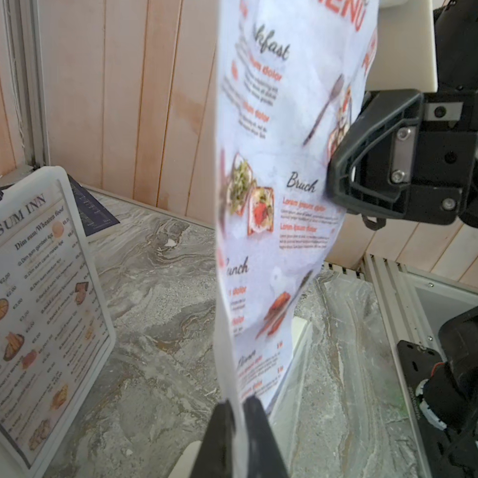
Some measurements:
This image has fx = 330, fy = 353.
Operator: Where, left or right, would the DIM SUM INN menu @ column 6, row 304 be in a left-right mirrored copy of the picture?
Robot: right
Operator: If you covered the right half of this photo with your hand, would most of the DIM SUM INN menu still be visible?
Robot: yes
